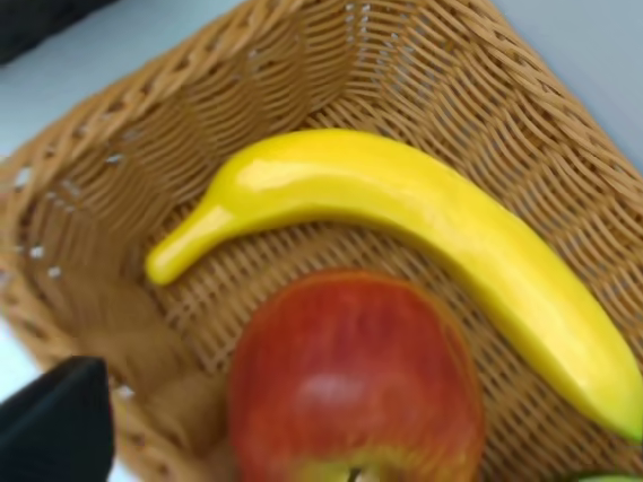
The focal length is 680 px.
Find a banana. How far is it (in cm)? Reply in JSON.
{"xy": [330, 174], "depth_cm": 23.9}
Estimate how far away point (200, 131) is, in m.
0.240
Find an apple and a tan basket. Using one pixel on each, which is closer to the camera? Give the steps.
Apple: at (353, 379), depth ≈ 17.4 cm
Tan basket: at (375, 38), depth ≈ 26.9 cm
Compare the depths: 17.4 < 26.9
Closer: apple
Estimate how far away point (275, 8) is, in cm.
22.9
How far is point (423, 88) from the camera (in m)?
0.278
